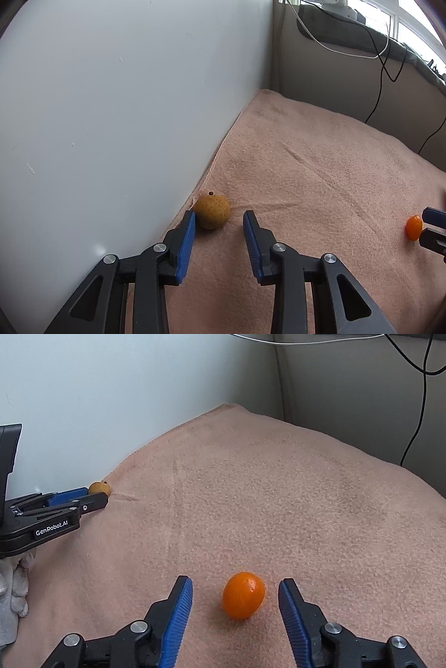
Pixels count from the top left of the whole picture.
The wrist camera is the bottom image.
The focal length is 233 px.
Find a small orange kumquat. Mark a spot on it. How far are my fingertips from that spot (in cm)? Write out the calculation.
Where the fingertips would meet: pixel (235, 588), depth ≈ 12.9 cm
Small orange kumquat: pixel (243, 594), depth ≈ 12.8 cm
Ahead = object depth − fingertip depth = 12.8 − 12.9 = -0.1 cm
Right of the fingertips ≈ 0.5 cm
Down from the fingertips ≈ 0.3 cm
Total distance = √(ahead² + right² + down²) = √((-0.1)² + 0.5² + 0.3²) = 0.6 cm
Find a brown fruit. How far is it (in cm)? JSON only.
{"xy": [100, 488], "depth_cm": 24.5}
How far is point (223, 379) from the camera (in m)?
0.316
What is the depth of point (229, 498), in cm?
20.4
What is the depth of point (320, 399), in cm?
34.6
